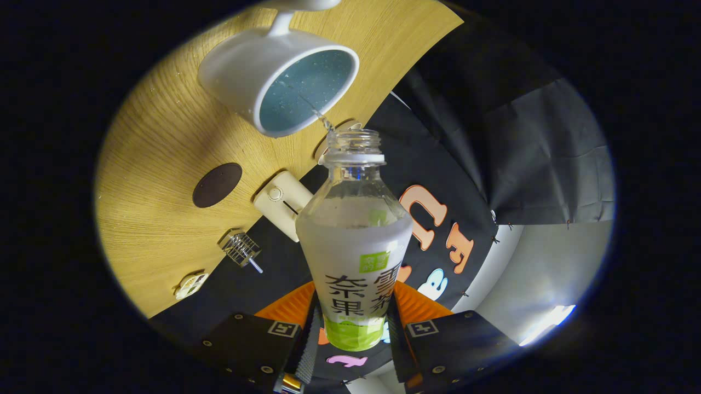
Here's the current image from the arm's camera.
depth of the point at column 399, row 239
7.7 cm.
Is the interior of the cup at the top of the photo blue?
Yes, the interior of the cup is blue.
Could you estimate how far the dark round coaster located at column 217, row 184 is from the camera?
20.3 cm.
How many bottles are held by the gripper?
The gripper is holding one bottle.
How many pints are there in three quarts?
Six pints.
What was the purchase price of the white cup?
The photo does not show the price of the cup, so it cannot be determined.
